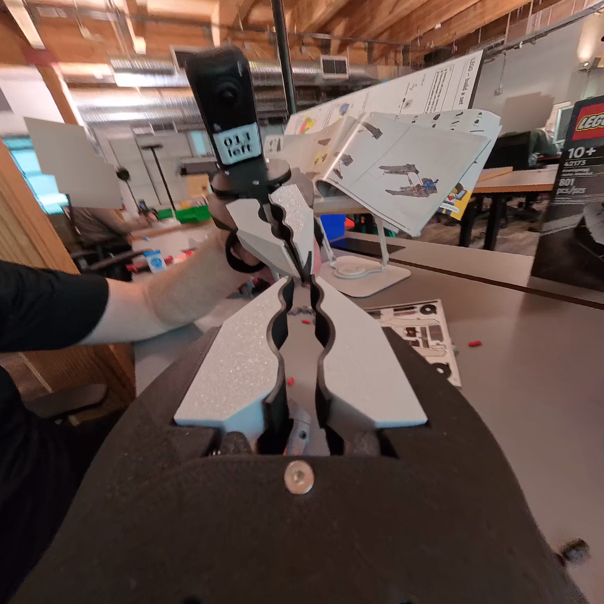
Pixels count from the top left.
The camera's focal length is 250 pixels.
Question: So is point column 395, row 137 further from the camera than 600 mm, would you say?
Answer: no

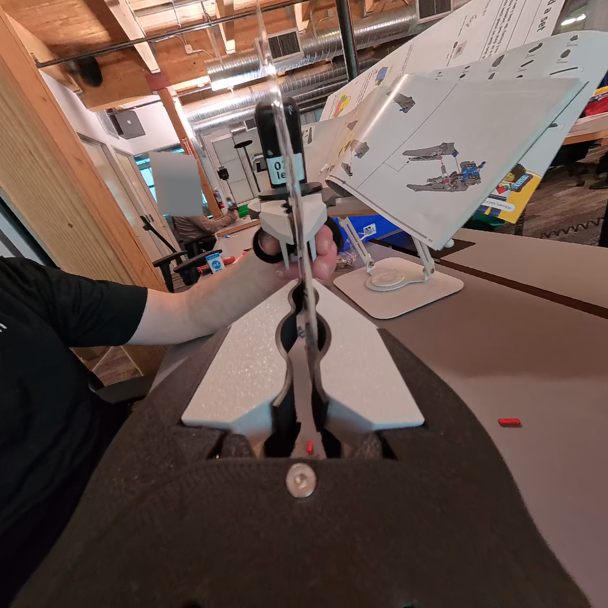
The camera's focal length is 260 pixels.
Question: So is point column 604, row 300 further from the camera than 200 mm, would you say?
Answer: yes

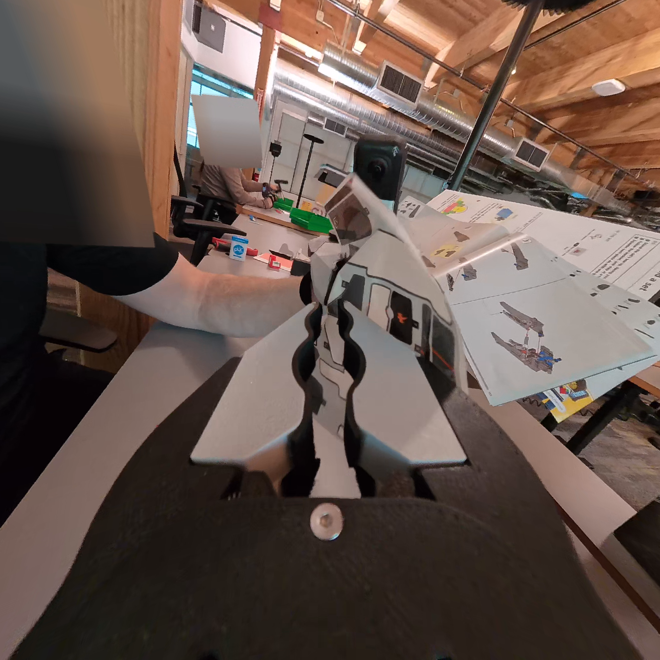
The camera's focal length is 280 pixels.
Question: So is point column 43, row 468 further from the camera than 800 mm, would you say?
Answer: no

